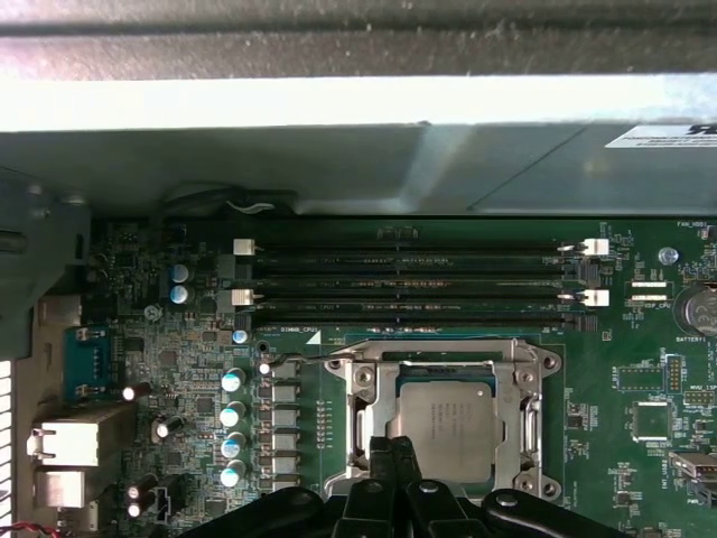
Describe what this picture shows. A gripper is held over a computer circuit board inside a metal case, with a processor in its socket and a row of long memory slots above it.
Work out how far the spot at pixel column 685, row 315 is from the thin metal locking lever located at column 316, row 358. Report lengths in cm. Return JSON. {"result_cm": 15.9}
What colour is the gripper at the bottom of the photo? Black
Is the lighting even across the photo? No, a bright strip of metal near the top is washed out while other parts are much darker.
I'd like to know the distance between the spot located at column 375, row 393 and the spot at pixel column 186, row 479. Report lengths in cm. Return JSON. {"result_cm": 9.4}
